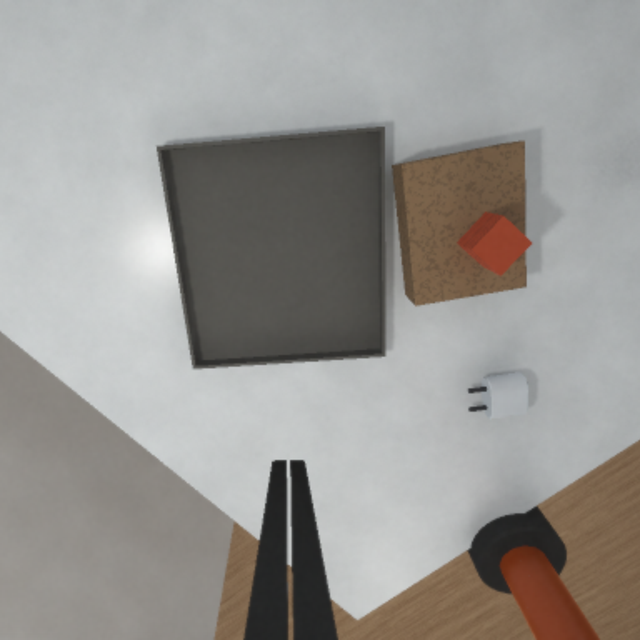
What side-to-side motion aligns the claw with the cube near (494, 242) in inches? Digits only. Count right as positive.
+5.5
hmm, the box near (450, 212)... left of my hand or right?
right
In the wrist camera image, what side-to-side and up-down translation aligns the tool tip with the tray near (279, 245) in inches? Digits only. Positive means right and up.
(-0.2, +1.1)
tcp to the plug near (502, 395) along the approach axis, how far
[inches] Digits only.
9.6
